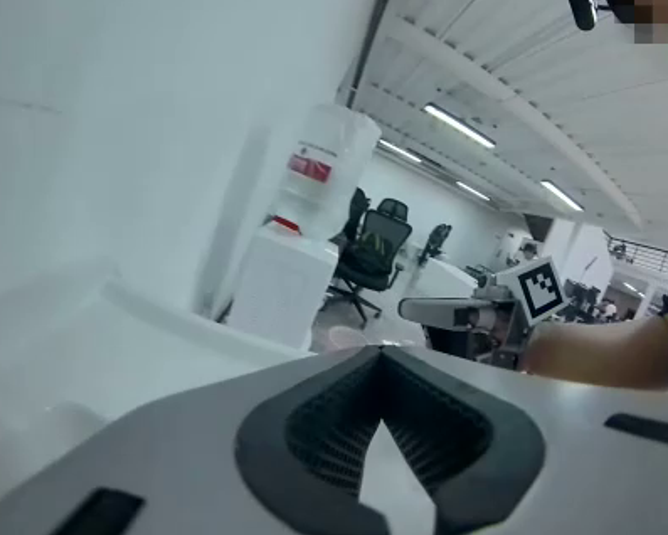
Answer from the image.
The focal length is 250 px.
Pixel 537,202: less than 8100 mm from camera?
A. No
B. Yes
B. Yes
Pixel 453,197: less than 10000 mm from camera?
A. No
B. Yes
B. Yes
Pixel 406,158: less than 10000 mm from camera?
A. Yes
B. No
A. Yes
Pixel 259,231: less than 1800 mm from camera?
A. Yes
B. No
A. Yes
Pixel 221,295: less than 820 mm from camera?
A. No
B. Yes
A. No
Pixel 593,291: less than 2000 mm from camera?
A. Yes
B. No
B. No
